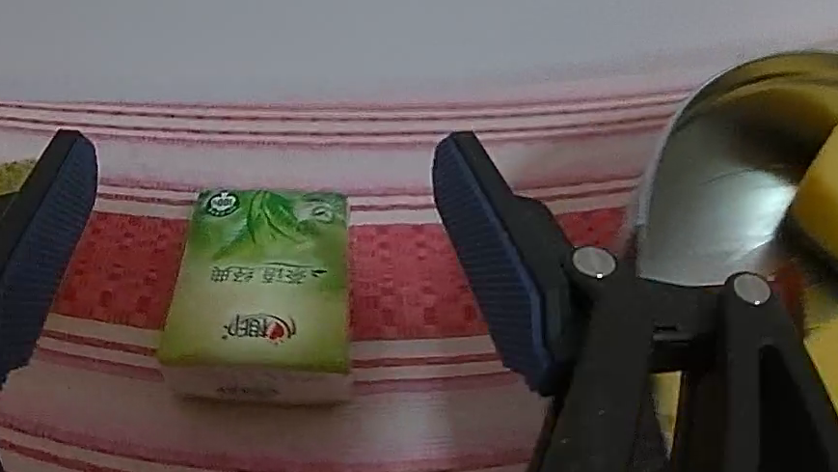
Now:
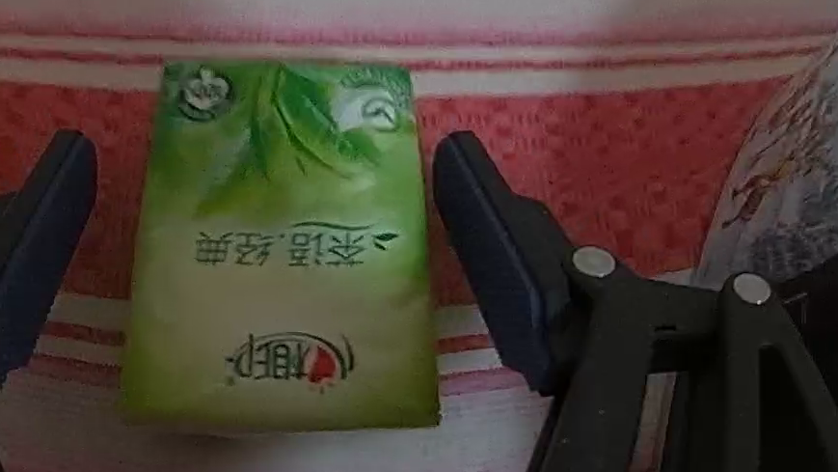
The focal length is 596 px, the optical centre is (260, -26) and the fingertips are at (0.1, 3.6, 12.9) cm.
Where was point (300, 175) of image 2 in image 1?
[272, 241]
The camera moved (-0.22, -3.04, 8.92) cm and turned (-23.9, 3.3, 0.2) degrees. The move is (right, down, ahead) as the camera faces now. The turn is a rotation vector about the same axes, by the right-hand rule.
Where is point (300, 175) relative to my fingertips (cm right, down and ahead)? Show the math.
Match in image 1: (272, 241)
Lens distortion: too large to triangulate
Depth by eye ≈ 11.0 cm
Right of the camera ≈ 0.8 cm
Down from the camera ≈ 3.9 cm
From the fingertips = (right, down, depth) − fingertips = (0.8, 3.9, 11.0) − (0.1, 3.6, 12.9) = (0.7, 0.3, -1.9) cm
If I closed now, would that point be between the fingertips? yes
